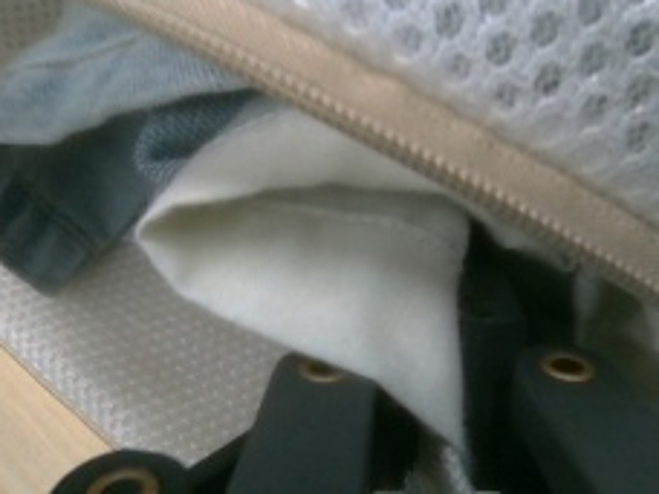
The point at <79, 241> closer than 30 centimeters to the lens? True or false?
True
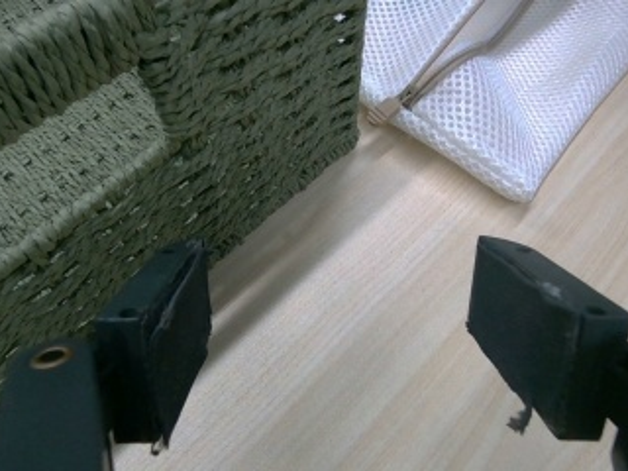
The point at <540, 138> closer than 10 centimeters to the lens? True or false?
False
